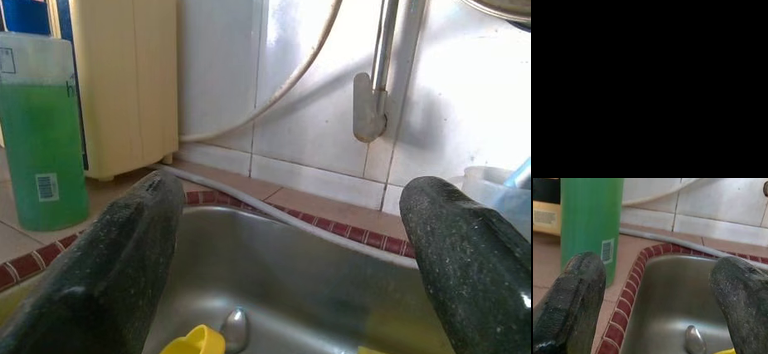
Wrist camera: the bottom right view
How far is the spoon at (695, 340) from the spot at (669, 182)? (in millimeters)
281 millimeters
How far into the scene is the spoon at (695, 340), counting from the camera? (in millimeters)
Close to 421 millimeters.
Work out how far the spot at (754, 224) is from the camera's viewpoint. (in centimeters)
About 46.2 centimeters.
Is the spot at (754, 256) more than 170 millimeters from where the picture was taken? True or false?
True.
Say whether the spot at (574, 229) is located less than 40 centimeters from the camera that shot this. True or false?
True.
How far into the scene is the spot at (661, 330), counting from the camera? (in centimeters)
About 42.4 centimeters from the camera.
